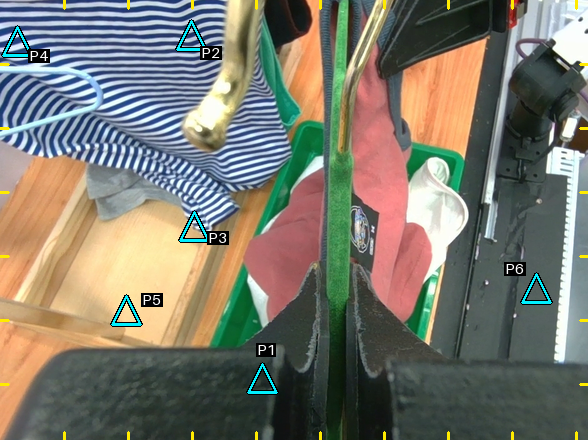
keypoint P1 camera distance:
1.3 inches
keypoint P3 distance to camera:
22.7 inches
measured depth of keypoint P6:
20.2 inches
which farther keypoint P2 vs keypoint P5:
Keypoint P5
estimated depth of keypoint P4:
15.4 inches
